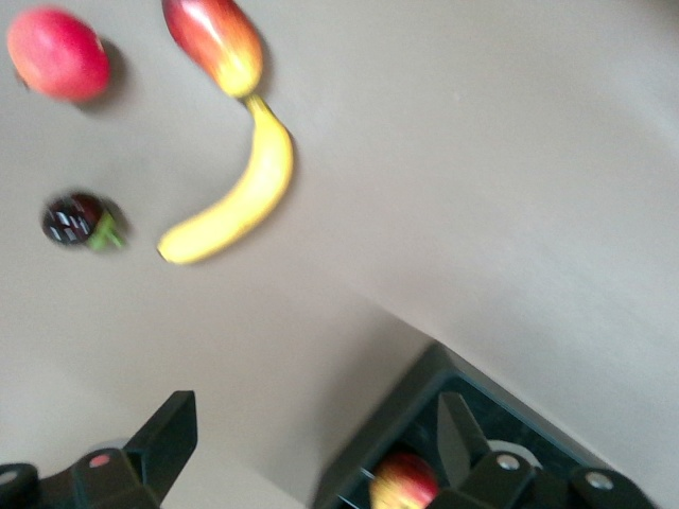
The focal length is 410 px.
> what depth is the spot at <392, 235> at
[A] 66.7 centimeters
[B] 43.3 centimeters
B
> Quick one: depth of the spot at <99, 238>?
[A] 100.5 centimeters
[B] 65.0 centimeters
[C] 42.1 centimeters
C
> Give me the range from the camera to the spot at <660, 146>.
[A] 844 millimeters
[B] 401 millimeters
B
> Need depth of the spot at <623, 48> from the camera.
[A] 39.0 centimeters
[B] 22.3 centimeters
A
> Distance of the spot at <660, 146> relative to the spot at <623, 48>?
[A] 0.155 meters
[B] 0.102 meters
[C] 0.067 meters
B
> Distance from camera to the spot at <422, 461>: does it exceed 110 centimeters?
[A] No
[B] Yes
A
